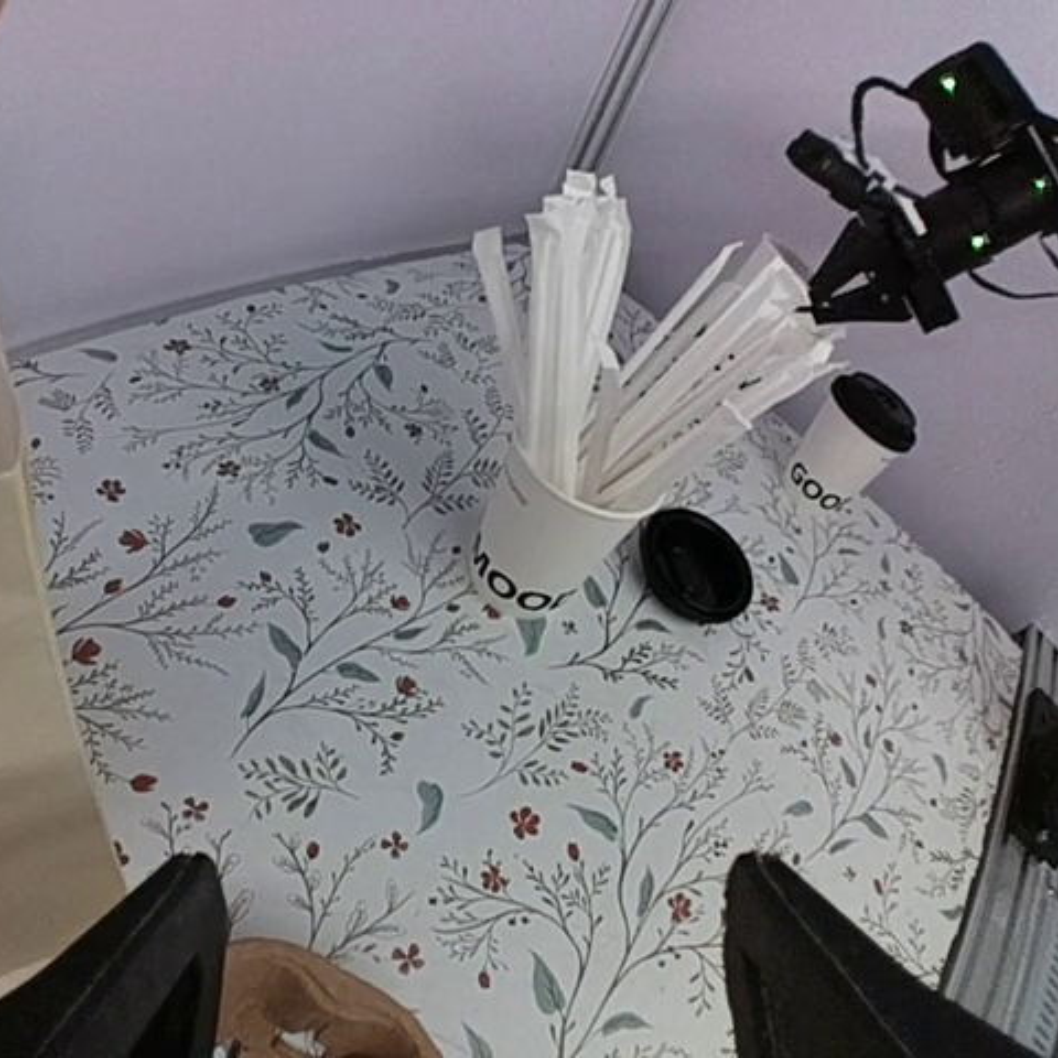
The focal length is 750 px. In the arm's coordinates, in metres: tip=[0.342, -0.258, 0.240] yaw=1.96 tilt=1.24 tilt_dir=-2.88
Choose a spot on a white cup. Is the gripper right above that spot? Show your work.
White cup: pixel (538, 545)
Going straight down, the gripper lands at: (287, 1025)
Offset right in the picture ≈ 0.093 m
Offset up in the picture ≈ 0.234 m
Picture right, in the arm's axes = (cos(yaw), sin(yaw)) = (cos(1.96), sin(1.96)) = (-0.379, 0.925)
Picture up, in the arm's axes = (-sin(yaw), cos(yaw)) = (-0.925, -0.379)
Move = offset right * picture right + offset up * picture up = 0.093 * (-0.379, 0.925) + 0.234 * (-0.925, -0.379) = (-0.252, -0.003) m
Target = tip + move = (0.342, -0.258) + (-0.252, -0.003) = (0.090, -0.261) m
Length of the move = sqrt((-0.252)^2 + (-0.003)^2) = 0.252 m
Lined up (within 0.02 m)? 0.252 >= 0.02, so no
